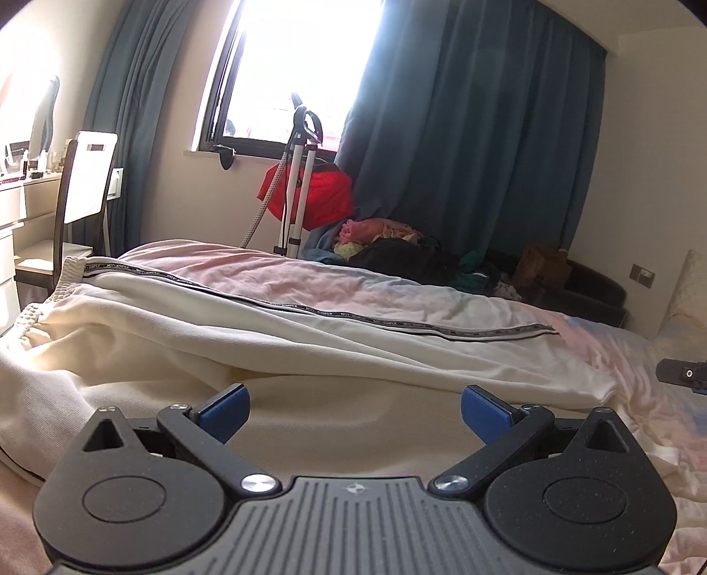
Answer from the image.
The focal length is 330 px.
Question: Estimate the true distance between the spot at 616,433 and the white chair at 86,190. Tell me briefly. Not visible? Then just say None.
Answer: roughly 1.515 m

